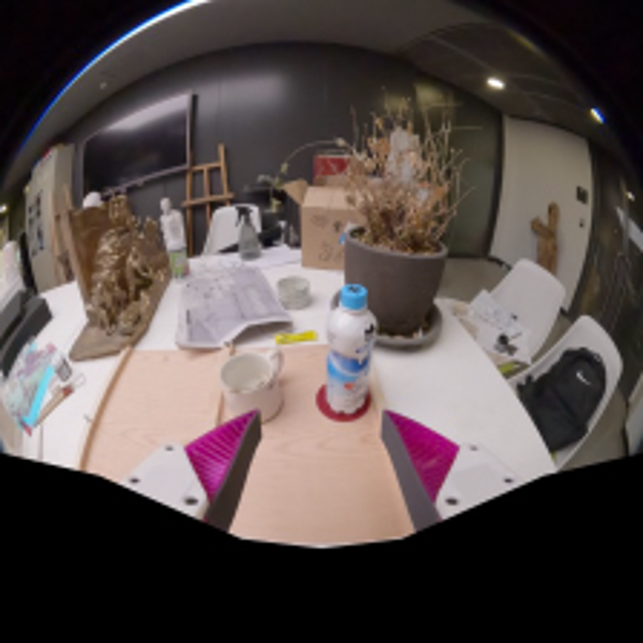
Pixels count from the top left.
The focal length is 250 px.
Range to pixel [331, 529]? Looks like 226 millimeters.
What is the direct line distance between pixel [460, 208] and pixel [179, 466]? ~3726 millimeters
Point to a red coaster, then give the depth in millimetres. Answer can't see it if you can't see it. [331, 414], 378 millimeters
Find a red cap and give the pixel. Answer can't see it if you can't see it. can't see it
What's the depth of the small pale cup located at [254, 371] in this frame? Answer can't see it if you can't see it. Looks like 409 millimeters.
